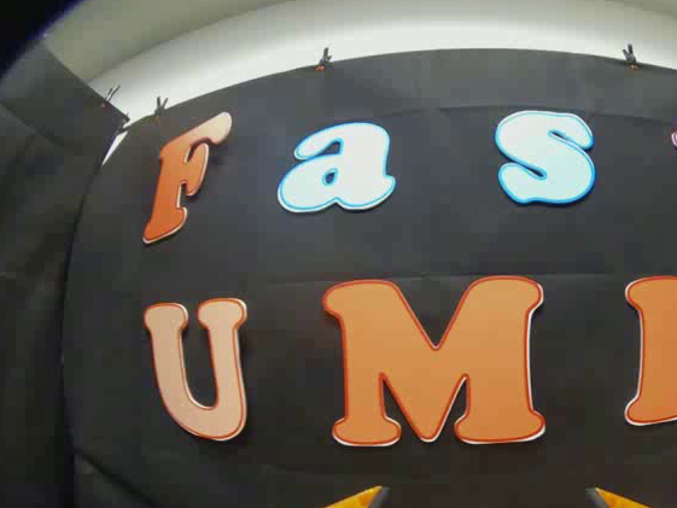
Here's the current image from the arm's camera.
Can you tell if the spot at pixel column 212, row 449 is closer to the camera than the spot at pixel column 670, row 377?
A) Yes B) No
B
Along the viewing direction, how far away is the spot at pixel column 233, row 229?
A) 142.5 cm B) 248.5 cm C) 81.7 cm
C
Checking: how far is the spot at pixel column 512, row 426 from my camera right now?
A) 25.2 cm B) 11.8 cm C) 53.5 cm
C
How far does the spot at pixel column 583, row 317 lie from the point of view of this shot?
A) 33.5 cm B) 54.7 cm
B
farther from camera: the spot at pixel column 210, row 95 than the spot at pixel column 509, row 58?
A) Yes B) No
A
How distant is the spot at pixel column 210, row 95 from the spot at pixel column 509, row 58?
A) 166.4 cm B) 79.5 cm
B
